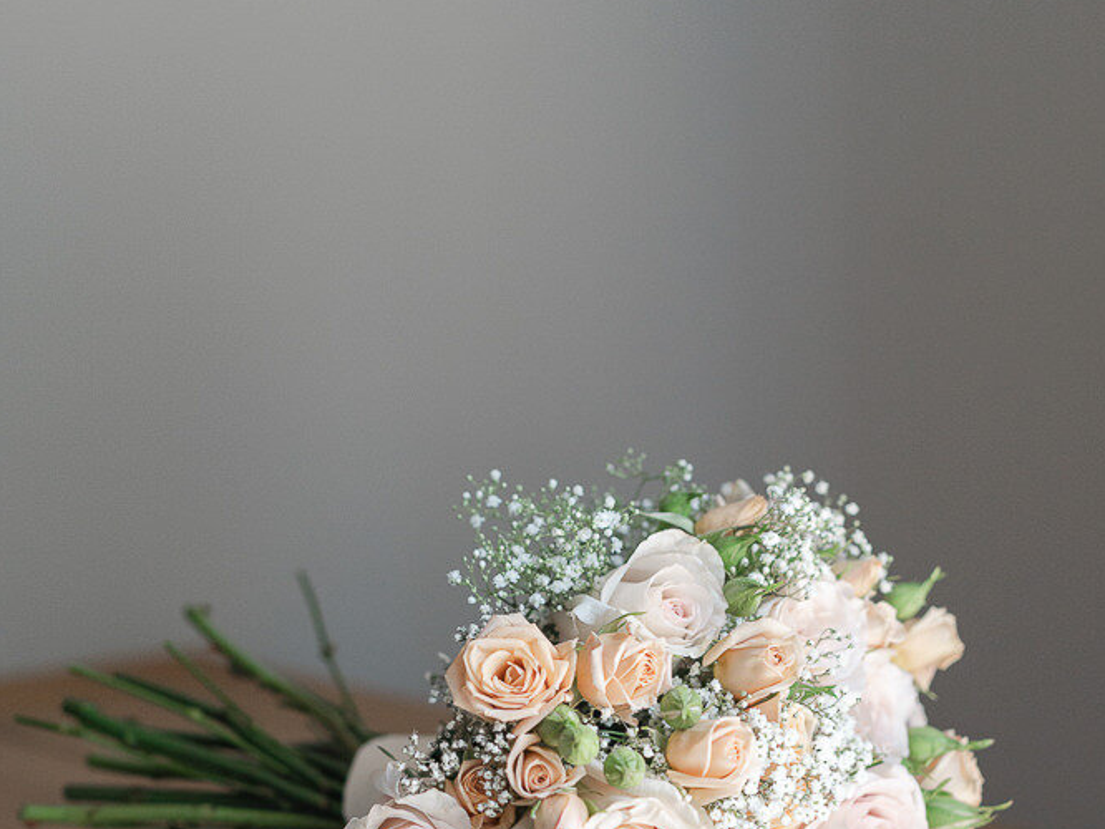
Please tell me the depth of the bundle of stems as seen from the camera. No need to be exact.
Roughly 1140 millimeters from the viewpoint.

